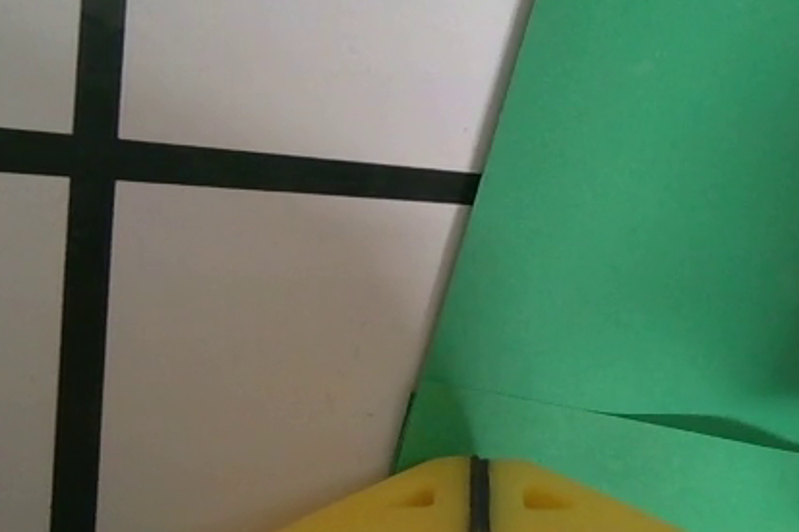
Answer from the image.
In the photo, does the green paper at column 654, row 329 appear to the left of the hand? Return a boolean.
false
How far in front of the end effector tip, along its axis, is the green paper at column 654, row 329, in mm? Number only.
25
